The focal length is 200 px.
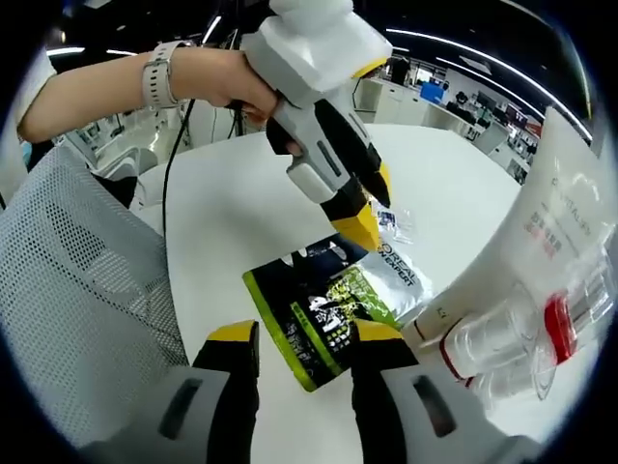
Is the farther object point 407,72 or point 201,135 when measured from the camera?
point 407,72

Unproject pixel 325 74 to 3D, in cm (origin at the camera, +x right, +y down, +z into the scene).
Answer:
(1.0, -8.1, 8.2)

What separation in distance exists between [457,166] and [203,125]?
5.487 feet

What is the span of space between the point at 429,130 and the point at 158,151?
272.5 centimetres

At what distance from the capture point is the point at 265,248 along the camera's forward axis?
0.198m

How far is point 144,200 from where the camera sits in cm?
52.2

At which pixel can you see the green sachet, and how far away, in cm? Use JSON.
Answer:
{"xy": [323, 319], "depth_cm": 15.3}

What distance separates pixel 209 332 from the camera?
0.452ft

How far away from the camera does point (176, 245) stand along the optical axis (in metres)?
0.189

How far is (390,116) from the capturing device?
86.48 inches

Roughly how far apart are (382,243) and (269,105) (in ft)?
0.572

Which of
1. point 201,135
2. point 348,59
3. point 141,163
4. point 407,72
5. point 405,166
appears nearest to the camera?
point 348,59

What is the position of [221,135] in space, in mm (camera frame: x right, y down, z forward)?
(-672, -768, 1399)

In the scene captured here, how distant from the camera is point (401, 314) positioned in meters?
0.158

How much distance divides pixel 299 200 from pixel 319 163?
133 mm

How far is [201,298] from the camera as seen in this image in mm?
156

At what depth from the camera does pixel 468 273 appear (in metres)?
0.085
